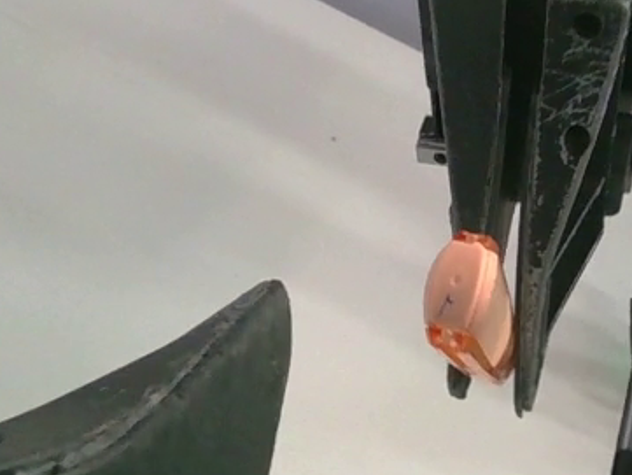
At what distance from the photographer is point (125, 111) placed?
0.572 m

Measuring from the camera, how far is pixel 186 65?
2.042ft

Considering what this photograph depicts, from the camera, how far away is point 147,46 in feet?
2.060

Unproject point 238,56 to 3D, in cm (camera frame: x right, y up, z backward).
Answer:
(-6.1, 15.0, -64.6)

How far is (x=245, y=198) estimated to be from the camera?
0.539 m

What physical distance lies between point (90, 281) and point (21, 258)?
0.039m

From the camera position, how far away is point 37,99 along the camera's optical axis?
562 millimetres

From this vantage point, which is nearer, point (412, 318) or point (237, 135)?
point (412, 318)

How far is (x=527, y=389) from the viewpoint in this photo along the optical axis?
0.217m

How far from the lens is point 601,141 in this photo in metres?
0.220

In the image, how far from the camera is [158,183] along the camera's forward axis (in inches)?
20.96

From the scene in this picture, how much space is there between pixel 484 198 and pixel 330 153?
381 mm

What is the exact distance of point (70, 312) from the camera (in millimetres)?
454

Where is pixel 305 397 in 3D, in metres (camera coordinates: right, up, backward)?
(-0.004, -0.091, -0.445)

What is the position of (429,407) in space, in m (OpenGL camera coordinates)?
(0.070, -0.103, -0.455)

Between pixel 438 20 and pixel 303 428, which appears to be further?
pixel 303 428

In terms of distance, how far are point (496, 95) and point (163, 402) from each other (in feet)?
0.466

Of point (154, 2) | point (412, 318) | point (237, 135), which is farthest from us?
point (154, 2)

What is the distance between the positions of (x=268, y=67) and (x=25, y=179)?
0.220 meters

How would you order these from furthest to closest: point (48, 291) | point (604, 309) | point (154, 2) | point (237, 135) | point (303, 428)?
point (154, 2)
point (237, 135)
point (604, 309)
point (48, 291)
point (303, 428)

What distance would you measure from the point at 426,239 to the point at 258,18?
0.277 m

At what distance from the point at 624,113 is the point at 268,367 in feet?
0.494

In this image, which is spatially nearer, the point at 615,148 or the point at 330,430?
the point at 615,148
